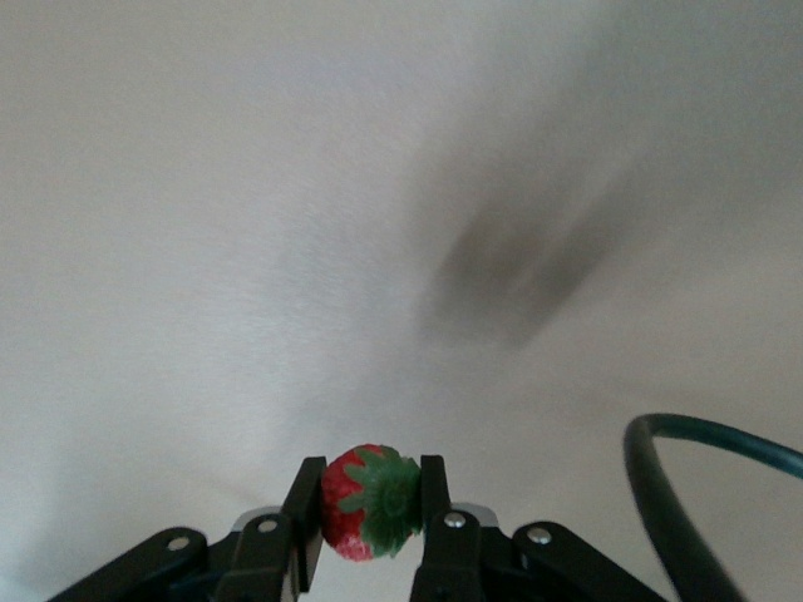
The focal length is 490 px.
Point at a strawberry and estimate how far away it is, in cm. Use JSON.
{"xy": [372, 485], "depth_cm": 13.1}
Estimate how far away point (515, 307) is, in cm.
20.5
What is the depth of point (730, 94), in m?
0.158
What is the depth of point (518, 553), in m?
0.107
